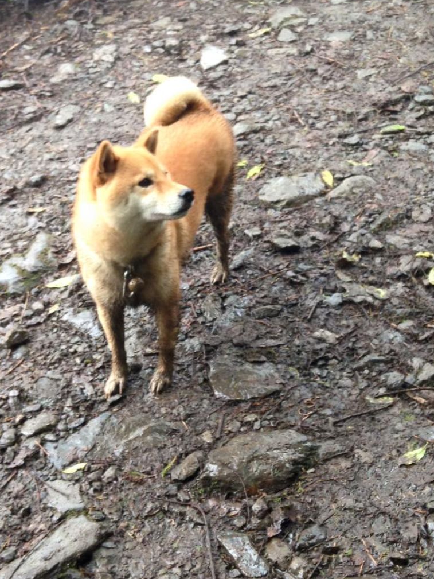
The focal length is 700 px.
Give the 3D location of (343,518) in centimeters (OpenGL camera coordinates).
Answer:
(56, -101, -310)

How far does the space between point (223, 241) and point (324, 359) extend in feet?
3.80

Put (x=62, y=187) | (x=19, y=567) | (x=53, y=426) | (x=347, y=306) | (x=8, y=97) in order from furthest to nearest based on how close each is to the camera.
(x=8, y=97), (x=62, y=187), (x=347, y=306), (x=53, y=426), (x=19, y=567)

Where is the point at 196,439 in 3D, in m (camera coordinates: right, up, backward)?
(-0.11, -0.77, -3.58)

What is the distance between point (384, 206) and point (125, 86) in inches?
124

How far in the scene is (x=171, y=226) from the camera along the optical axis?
3.80 metres

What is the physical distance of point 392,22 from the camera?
288 inches

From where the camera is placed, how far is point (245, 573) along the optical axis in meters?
2.92

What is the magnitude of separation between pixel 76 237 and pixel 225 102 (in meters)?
3.43

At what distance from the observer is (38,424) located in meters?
3.73

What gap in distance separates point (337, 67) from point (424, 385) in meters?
4.10

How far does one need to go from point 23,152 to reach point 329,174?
270 centimetres

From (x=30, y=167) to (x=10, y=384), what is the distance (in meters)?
2.58

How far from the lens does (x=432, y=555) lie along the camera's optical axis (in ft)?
9.47

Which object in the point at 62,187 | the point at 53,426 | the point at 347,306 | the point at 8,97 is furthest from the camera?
the point at 8,97

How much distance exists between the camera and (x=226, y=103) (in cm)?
658

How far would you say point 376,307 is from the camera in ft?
14.2

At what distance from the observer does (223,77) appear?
6.95m

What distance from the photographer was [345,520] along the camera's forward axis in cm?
309

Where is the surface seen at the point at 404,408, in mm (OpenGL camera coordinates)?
(974, -617, -3636)

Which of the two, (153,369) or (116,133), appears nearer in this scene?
(153,369)

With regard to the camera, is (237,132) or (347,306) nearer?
(347,306)

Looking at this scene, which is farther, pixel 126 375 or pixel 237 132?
pixel 237 132
